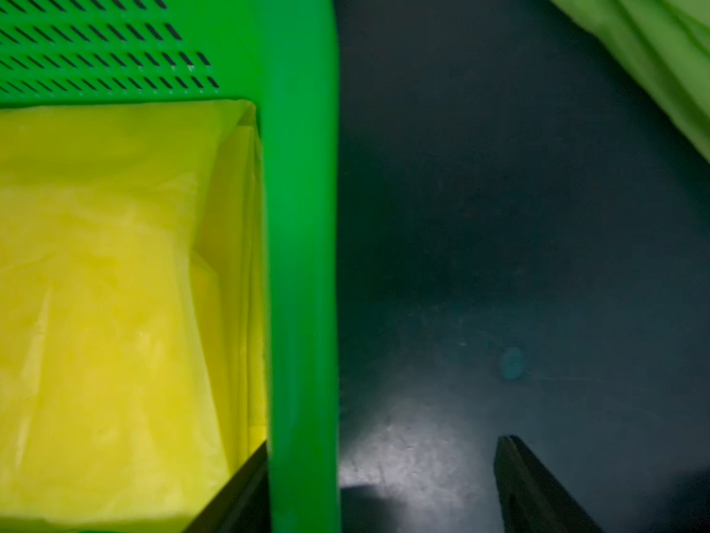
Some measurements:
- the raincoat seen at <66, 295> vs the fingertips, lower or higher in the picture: higher
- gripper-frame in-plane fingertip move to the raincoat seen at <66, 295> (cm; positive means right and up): -13.3, 2.2
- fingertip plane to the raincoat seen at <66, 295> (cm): 5.3
